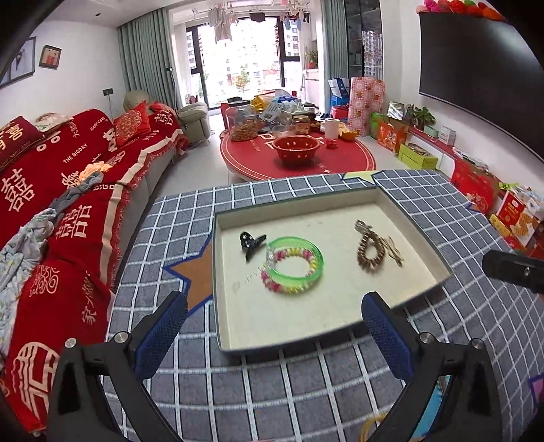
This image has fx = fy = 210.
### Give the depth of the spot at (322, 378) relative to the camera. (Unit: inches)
The spot at (322, 378) sits about 6.5 inches away.

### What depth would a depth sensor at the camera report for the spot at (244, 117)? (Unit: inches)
44.8 inches from the camera.

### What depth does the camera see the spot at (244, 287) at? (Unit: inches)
The spot at (244, 287) sits about 9.9 inches away.

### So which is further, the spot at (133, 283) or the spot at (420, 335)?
The spot at (133, 283), by depth.

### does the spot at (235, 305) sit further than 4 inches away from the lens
yes

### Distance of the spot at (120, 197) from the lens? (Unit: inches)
Close to 32.5 inches.

